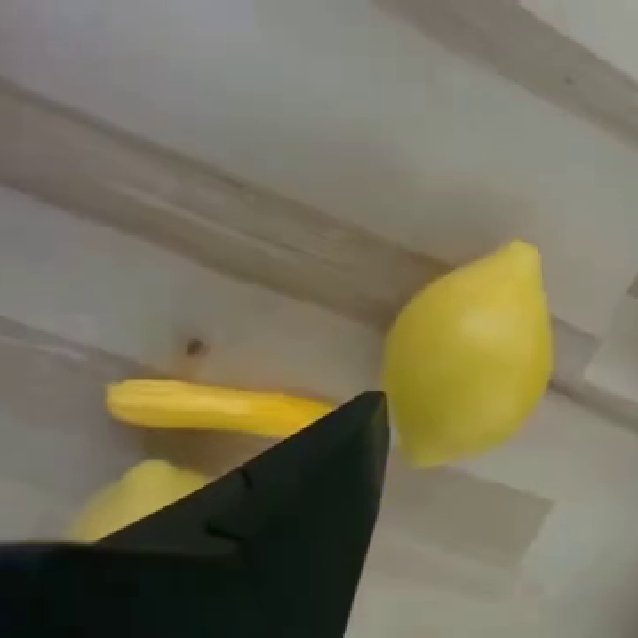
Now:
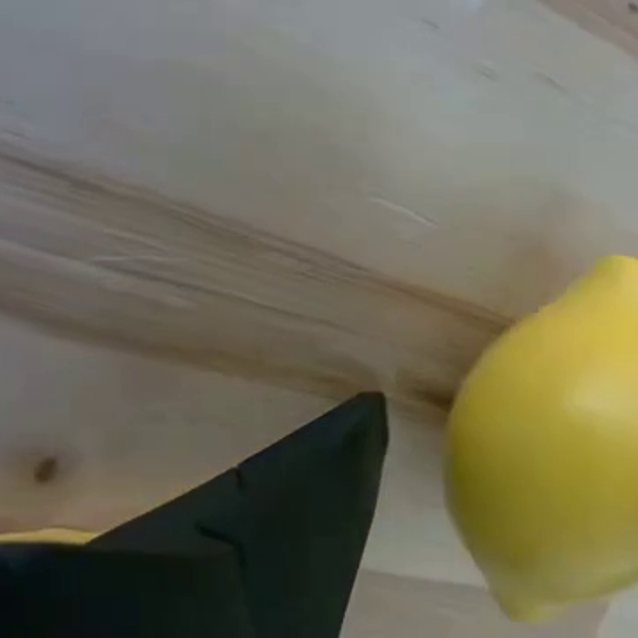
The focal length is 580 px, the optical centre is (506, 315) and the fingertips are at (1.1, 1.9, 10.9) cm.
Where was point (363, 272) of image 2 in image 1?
[384, 242]
